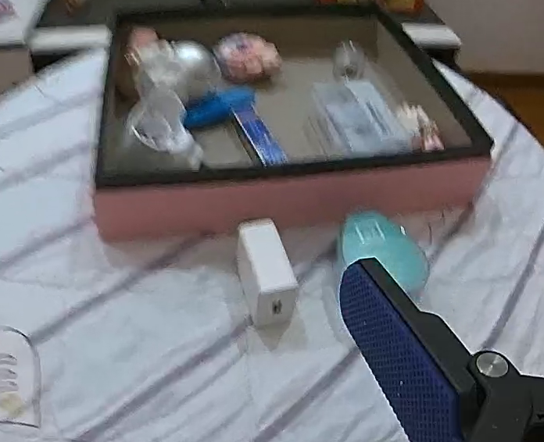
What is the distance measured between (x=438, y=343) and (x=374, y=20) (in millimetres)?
460

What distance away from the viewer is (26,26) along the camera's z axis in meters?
1.02

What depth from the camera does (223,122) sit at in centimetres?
39.5

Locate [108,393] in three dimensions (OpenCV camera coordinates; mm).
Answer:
(-81, 96, 238)

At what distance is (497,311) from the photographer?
0.30 m

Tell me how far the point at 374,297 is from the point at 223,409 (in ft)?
0.55

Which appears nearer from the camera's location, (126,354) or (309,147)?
(126,354)

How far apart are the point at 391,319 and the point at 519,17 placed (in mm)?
1997

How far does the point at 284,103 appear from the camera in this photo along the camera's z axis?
1.387ft

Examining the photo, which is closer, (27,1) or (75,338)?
(75,338)

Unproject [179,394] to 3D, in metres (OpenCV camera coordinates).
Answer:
(-0.044, 0.094, 0.245)

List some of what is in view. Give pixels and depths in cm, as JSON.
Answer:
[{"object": "teal oval case", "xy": [388, 243], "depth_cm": 29.8}, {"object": "striped white cloth", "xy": [148, 429], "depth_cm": 22.9}, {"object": "white charger block", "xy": [266, 269], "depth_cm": 26.7}, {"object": "pink tray", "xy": [274, 198], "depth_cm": 30.8}]

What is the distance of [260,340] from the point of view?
27.5 cm

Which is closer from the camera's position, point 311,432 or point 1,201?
point 311,432

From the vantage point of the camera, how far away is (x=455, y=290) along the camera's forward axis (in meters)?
0.31

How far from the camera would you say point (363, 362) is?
272 millimetres

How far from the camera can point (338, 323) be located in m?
0.29

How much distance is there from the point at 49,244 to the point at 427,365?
27.5 centimetres
